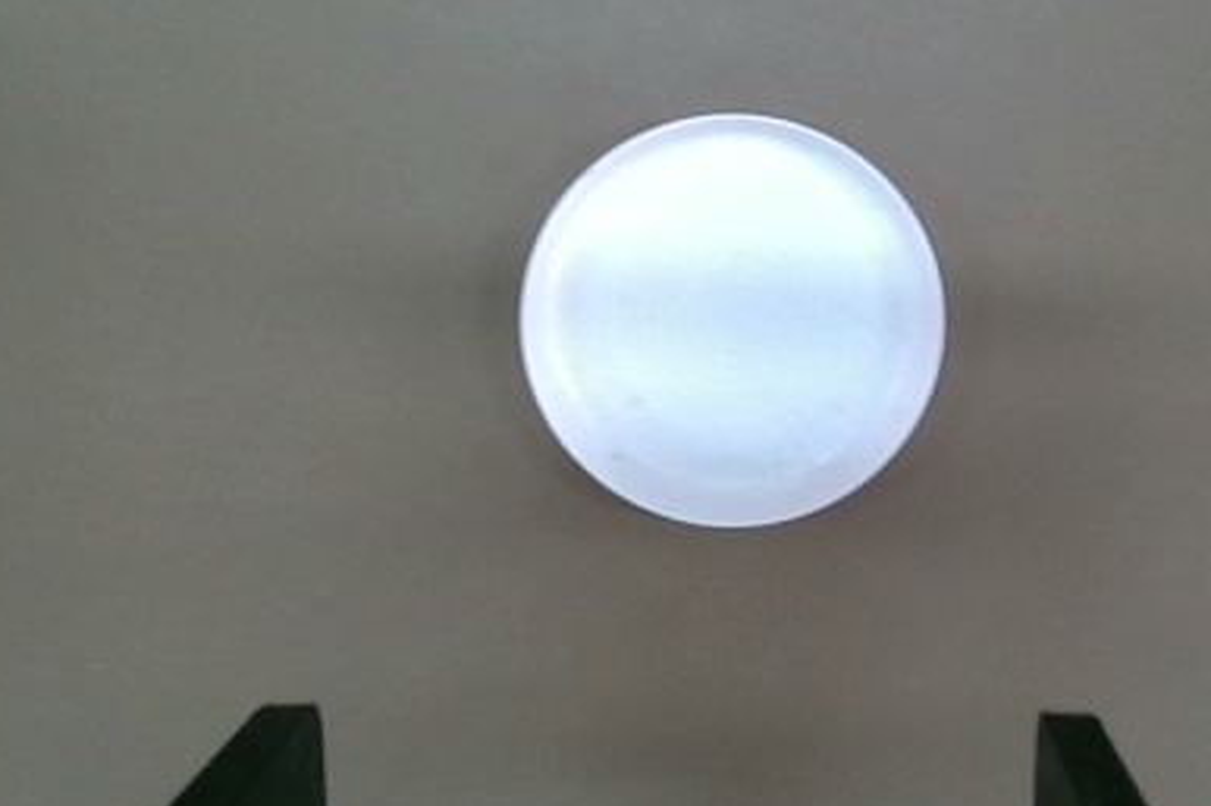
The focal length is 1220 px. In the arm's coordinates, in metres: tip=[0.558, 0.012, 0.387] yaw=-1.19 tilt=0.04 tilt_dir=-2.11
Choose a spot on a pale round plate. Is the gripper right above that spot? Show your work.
Pale round plate: at (732, 315)
Going straight down, the gripper lands at: (714, 303)
Offset right in the image ≈ 0.009 m
Offset up in the image ≈ -0.006 m
Image right, in the arm's axes = (cos(yaw), sin(yaw)) = (cos(-1.19), sin(-1.19)) = (0.372, -0.928)
Image up, in the arm's axes = (-sin(yaw), cos(yaw)) = (0.928, 0.372)
Move = offset right · image right + offset up · image up = 0.009 · (0.372, -0.928) + (-0.006) · (0.928, 0.372) = (-0.002, -0.011) m
New position = tip + move = (0.558, 0.012) + (-0.002, -0.011) = (0.556, 0.001) m
Length of the move = √((-0.002)² + (-0.011)²) = 0.011 m
Lined up (within 0.02 m)? 0.011 < 0.02, so yes
